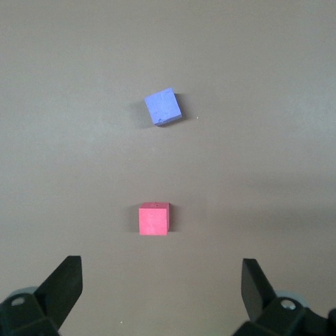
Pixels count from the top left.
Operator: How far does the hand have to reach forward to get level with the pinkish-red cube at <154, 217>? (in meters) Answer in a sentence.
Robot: In the pointing direction, the distance still to close between the jaws and the pinkish-red cube at <154, 217> is 0.412 m.
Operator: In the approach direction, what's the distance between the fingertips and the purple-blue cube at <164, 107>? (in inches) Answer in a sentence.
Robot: The forward distance from the fingertips along the gripper's axis to the purple-blue cube at <164, 107> is 16.1 in.
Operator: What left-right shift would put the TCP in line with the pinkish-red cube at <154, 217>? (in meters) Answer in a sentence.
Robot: I need to move sideways to line up with the pinkish-red cube at <154, 217>, and the move is 0.044 m left.
